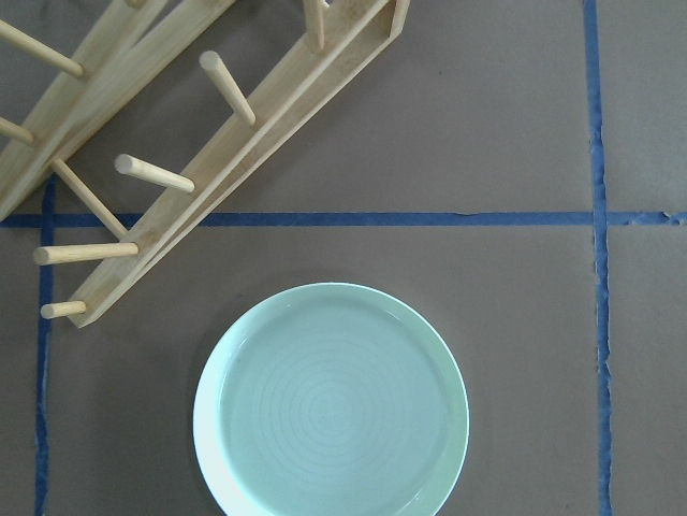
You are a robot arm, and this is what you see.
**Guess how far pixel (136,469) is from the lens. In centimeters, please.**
Pixel (136,469) sits about 35.7 cm away.

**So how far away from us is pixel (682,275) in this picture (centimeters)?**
Depth: 36.1 cm.

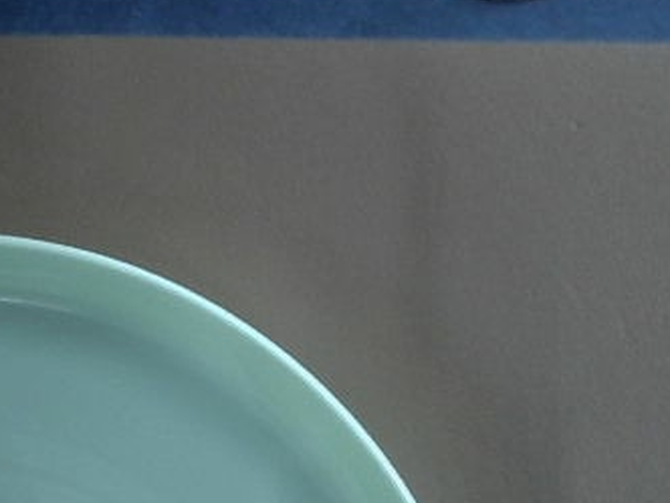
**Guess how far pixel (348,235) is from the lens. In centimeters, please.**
Pixel (348,235) sits about 18.0 cm away.

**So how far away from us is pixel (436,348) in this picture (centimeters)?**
Depth: 17.9 cm.

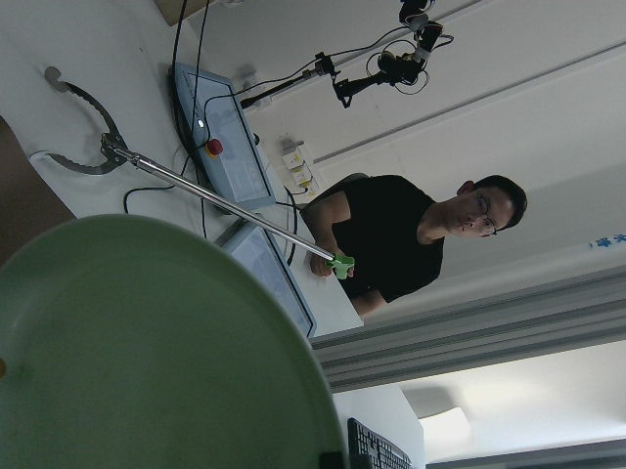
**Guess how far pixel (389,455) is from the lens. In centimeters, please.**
Pixel (389,455) sits about 126.6 cm away.

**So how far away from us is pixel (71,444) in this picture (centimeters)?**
Depth: 21.0 cm.

